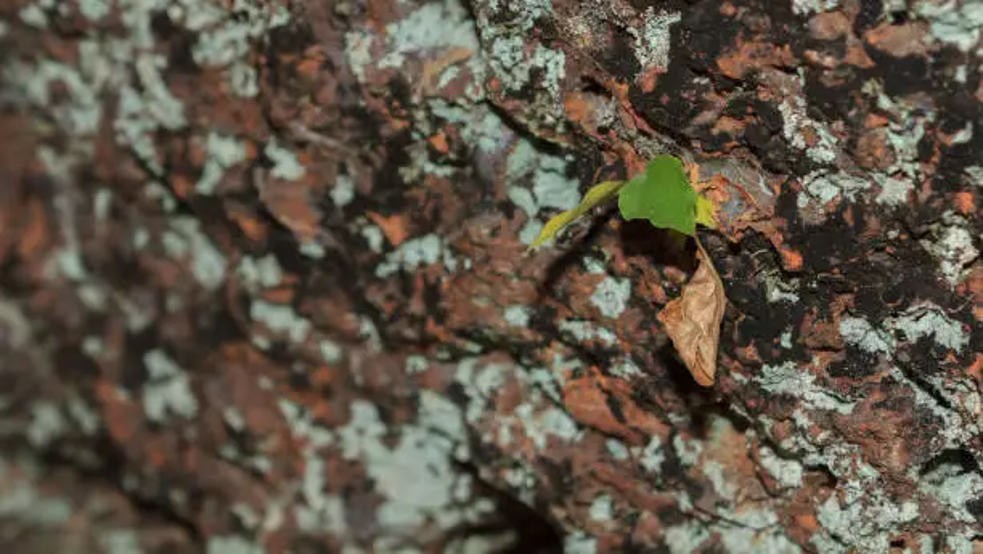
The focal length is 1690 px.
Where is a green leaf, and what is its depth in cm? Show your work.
Location: (579, 211)
Edge pixels: (529, 246), (624, 182)
Span in the image = sqrt((624 - 529)^2 + (246 - 182)^2) = 115 px
Physical span ≈ 2.2 cm
Depth = focal length * physical span / span in the image = 1690 * 2.2 / 115 = 32.3 cm
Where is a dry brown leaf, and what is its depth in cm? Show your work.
Location: (697, 320)
Edge pixels: (696, 381), (699, 241)
Span in the image = sqrt((699 - 696)^2 + (381 - 241)^2) = 140 px
Physical span ≈ 2.7 cm
Depth = focal length * physical span / span in the image = 1690 * 2.7 / 140 = 32.6 cm
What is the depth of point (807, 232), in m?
0.31
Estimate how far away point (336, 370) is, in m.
0.40
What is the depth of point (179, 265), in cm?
42.0
